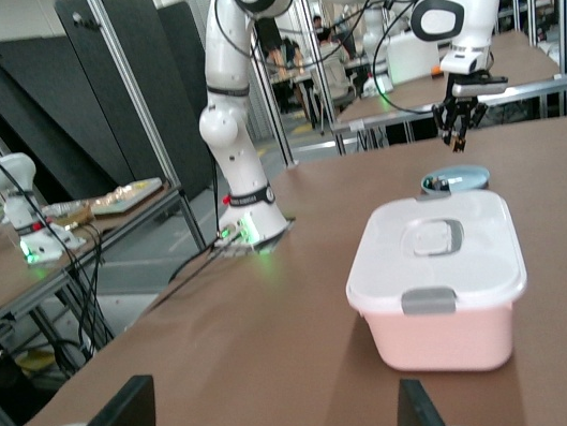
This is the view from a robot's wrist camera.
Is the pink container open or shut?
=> It is shut, with its lid on.
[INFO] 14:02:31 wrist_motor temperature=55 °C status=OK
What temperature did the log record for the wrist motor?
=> The log recorded 55 °C.
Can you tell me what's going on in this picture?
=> A pink container with a white lid sits on a brown table in a workshop-like room, with white robot arms, cables and other workstations around it.
Before the grasp: does the box at x=441, y=261 fit within a 30 cm grip aperture?
=> Yes
